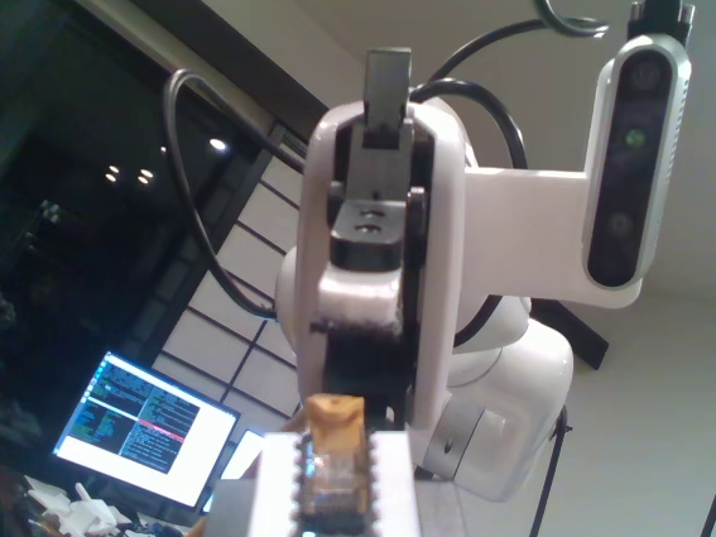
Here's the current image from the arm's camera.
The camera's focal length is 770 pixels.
### Camera distance of pixel [67, 82], in centimeters?
300 centimetres

### Camera distance of pixel [683, 288], in centimeters?
341 centimetres

### Camera distance of pixel [709, 421], in centimeters?
308 centimetres

### Camera distance of pixel [121, 46], in centimeters?
308 centimetres

### Camera distance of pixel [260, 86], in centimeters?
311 centimetres

### Camera distance of pixel [25, 362], in centimeters?
283 centimetres

### how far away is pixel [596, 436] from the camera in this shot
Measure in centimeters.
340 centimetres

